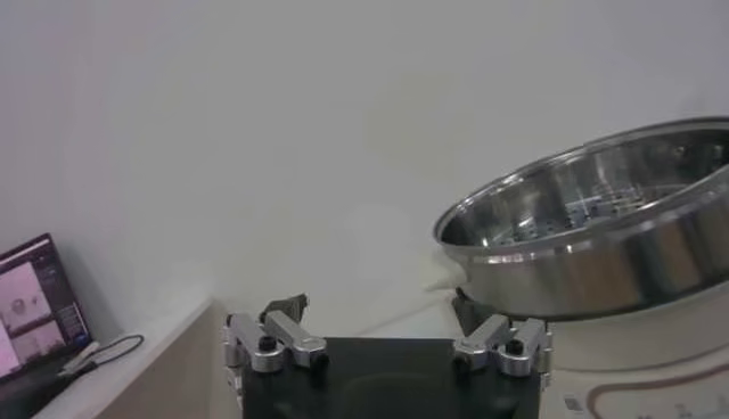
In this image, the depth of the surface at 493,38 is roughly 65.1 centimeters.
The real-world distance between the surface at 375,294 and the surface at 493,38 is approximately 52.3 centimeters.
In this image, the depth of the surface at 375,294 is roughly 75.6 centimeters.
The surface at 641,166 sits 43.1 centimeters from the camera.
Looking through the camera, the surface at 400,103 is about 68.3 centimeters away.
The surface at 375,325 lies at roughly 76.9 centimeters from the camera.
